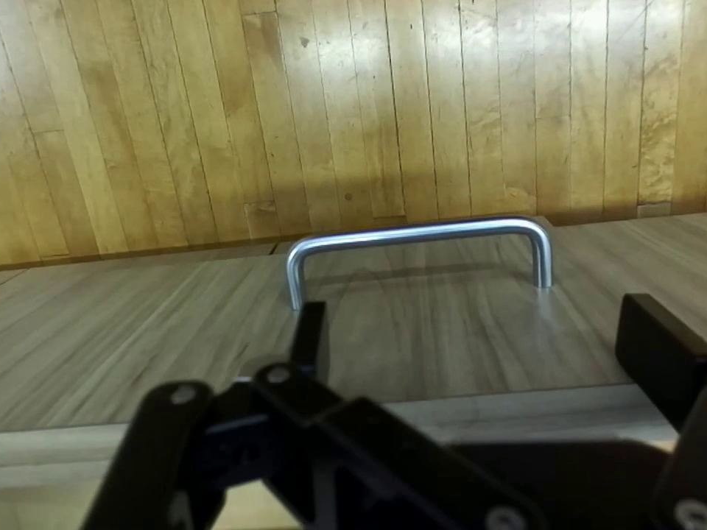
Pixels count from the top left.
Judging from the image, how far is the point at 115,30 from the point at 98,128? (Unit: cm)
Best guess: 17.3 cm.
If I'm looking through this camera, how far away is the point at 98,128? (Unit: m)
The depth is 0.999 m.
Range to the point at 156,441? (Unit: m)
0.096 m.
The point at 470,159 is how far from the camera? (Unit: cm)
I'd estimate 91.0 cm.
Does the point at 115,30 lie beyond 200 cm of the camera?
Nope.
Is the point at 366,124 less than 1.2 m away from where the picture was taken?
Yep.
